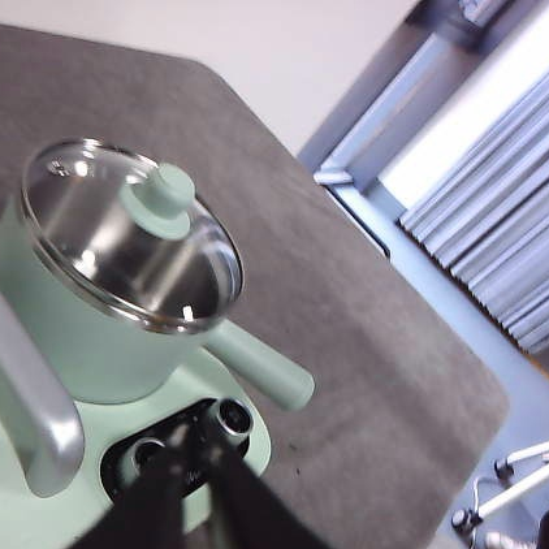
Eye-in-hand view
Operator: What would the lid at pixel (119, 224) measure tip to tip? Report lengths in inches. Reply in plain English.
Robot: 6.0 in end to end.
Operator: Distance of the lid at pixel (119, 224) relative to the pot at pixel (142, 289)? Report lengths in inches. Reply in plain English.
Robot: Just about 1.9 in.
